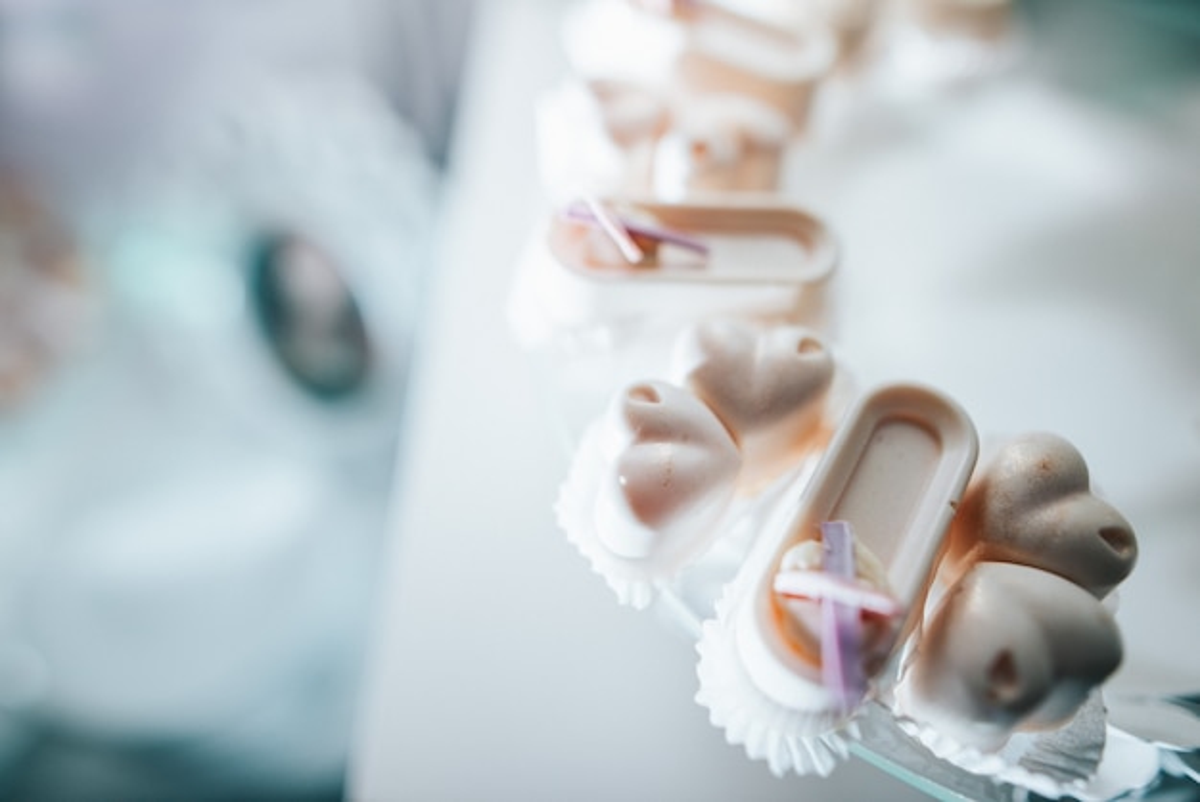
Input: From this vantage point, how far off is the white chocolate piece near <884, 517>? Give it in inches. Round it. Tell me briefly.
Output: Maybe 12 in.
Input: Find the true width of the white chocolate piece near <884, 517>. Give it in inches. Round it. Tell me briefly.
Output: 1 in, roughly.
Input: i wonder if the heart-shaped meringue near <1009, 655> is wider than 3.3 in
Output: No.
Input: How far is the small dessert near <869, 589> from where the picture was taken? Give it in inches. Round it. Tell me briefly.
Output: Maybe 11 in.
